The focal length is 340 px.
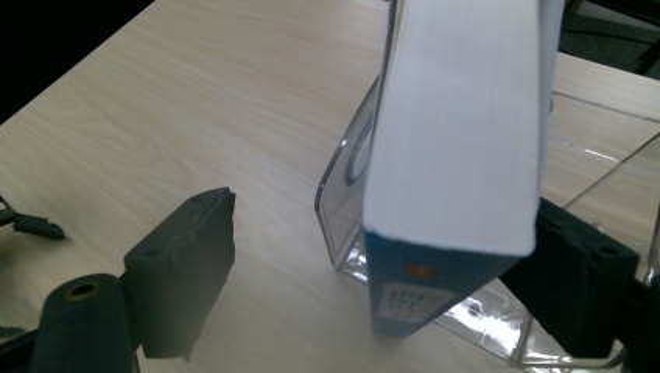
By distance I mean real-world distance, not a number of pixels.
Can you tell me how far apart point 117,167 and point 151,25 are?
24.7cm

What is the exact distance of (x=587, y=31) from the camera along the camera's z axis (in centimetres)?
132.0

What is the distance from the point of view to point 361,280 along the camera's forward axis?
0.962 ft

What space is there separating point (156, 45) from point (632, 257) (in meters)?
0.553

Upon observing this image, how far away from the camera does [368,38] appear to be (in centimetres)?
43.6

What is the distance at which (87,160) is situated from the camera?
39.2cm

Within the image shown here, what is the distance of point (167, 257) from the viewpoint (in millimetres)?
64

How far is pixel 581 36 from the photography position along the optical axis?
131.2 centimetres

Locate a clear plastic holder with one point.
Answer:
(343, 210)

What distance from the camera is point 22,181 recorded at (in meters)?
0.389

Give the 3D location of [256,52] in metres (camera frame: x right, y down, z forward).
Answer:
(-0.097, -0.177, 0.446)

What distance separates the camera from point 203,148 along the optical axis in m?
0.380

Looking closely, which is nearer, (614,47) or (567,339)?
(567,339)

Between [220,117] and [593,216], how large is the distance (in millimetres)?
393

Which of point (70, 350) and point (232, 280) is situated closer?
point (70, 350)

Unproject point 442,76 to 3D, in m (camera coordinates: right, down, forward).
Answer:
(0.023, -0.022, 0.069)

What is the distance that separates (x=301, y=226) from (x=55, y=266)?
0.250 metres
